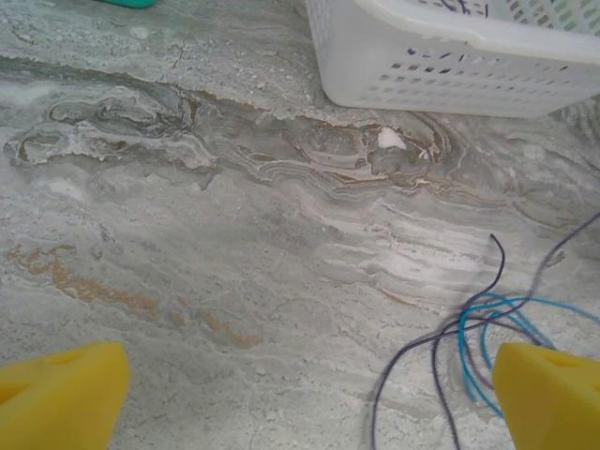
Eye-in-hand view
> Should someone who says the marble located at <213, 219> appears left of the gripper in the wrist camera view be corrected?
no
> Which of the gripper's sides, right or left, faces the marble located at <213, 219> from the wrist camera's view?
left
